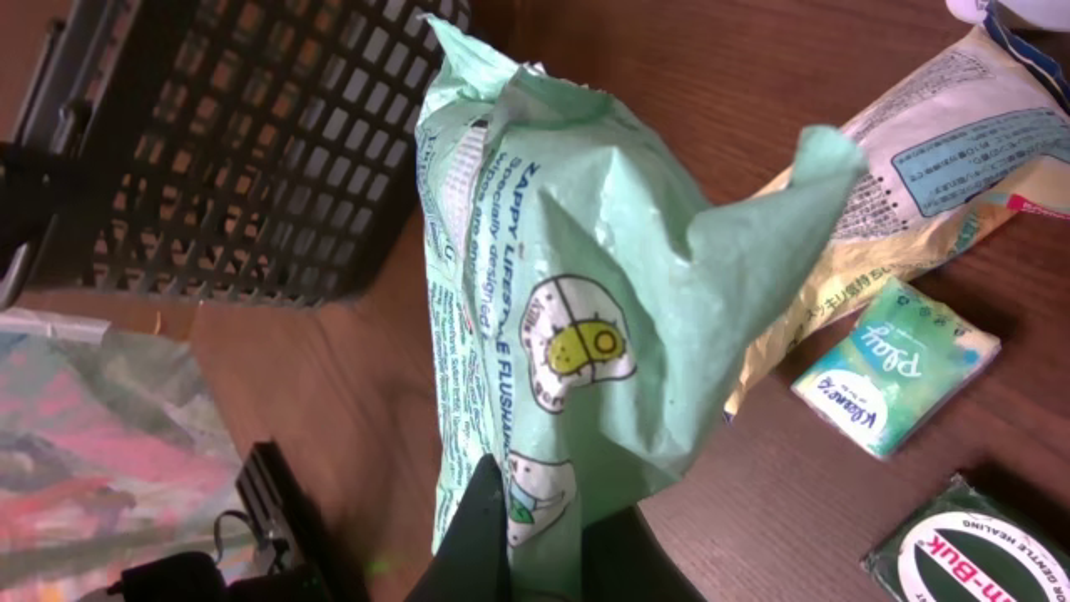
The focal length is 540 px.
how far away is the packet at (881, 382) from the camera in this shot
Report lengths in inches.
9.8 in
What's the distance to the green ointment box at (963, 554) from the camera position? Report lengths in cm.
22.6 cm
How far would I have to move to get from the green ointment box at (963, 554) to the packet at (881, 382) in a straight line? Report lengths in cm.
7.5 cm
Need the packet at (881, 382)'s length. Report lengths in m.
0.072 m
